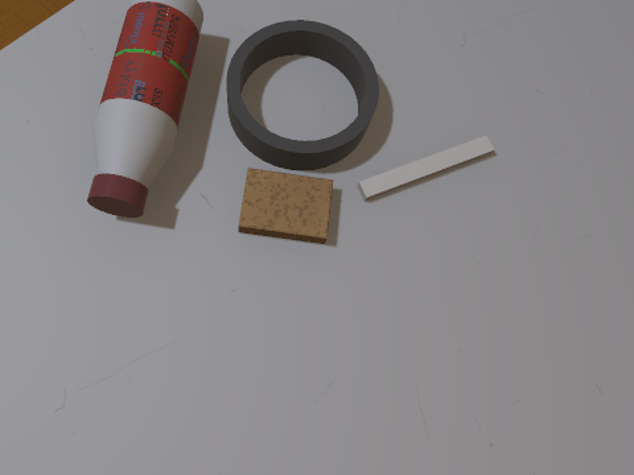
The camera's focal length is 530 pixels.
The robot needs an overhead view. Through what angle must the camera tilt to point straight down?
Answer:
19 deg
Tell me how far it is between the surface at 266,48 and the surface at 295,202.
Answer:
0.104 m
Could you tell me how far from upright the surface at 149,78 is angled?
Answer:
72 deg
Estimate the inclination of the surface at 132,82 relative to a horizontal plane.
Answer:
4 deg
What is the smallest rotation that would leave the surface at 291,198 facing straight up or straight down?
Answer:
0 deg
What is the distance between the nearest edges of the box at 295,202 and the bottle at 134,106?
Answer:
0.044 m
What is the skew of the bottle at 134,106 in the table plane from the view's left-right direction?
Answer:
83 deg
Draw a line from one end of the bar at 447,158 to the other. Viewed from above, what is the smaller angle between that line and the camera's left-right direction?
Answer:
24 deg
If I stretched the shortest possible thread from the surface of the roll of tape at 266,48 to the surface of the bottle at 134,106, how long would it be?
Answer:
0.022 m
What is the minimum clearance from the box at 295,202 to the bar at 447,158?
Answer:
0.016 m
